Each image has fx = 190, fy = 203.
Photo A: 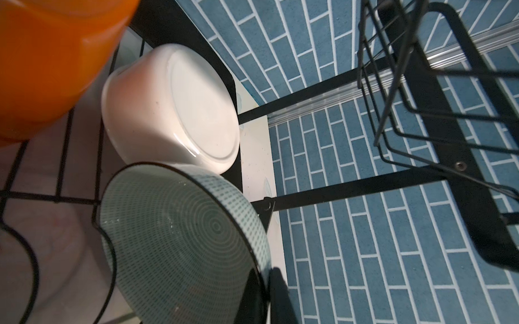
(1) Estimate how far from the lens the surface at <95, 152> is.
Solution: Roughly 14 cm from the viewpoint.
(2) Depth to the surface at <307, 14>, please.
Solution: I'd estimate 36 cm.
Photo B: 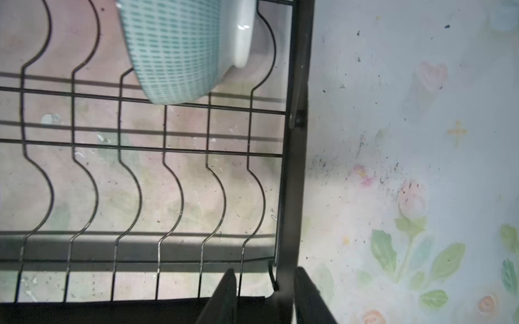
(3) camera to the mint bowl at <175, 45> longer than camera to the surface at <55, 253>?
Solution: no
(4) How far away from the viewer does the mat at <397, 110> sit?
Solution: 21 cm.
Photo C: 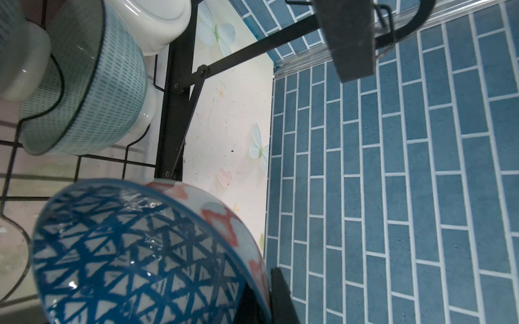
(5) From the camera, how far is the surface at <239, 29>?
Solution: Roughly 42 cm from the viewpoint.
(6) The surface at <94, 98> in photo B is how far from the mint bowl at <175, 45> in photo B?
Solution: Best guess: 13 cm.
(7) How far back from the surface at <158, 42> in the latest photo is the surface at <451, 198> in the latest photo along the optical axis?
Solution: The surface at <451, 198> in the latest photo sits 14 cm further back.
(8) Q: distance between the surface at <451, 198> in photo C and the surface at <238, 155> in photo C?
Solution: It's about 40 cm.
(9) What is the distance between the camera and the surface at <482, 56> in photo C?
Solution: It's about 36 cm away.
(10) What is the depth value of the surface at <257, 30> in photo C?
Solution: The surface at <257, 30> in photo C sits about 50 cm away.
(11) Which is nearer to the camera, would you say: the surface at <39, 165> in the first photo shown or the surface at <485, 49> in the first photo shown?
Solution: The surface at <39, 165> in the first photo shown is in front.
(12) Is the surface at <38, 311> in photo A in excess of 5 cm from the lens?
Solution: yes
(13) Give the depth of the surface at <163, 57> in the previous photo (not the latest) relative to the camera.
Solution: Approximately 10 cm.
